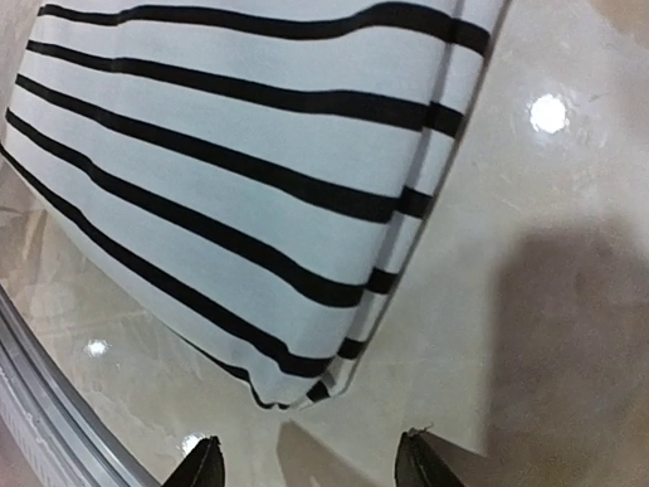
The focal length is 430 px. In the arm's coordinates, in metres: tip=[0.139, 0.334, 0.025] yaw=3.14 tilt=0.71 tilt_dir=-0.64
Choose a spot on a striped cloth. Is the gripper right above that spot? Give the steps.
Striped cloth: at (237, 110)
Going straight down, the gripper lands at: (343, 433)
Offset right in the picture ≈ -0.021 m
Offset up in the picture ≈ 0.084 m
Picture right, in the arm's axes = (cos(yaw), sin(yaw)) = (cos(3.14), sin(3.14)) = (-1.000, 0.002)
Picture up, in the arm's axes = (-sin(yaw), cos(yaw)) = (-0.002, -1.000)
Move = offset right * picture right + offset up * picture up = -0.021 * (-1.000, 0.002) + 0.084 * (-0.002, -1.000) = (0.021, -0.084) m
Target = tip + move = (0.139, 0.334) + (0.021, -0.084) = (0.160, 0.250) m
Distance to move = sqrt(0.021^2 + (-0.084)^2) = 0.087 m
Lined up (within 0.02 m)? 0.087 >= 0.02, so no
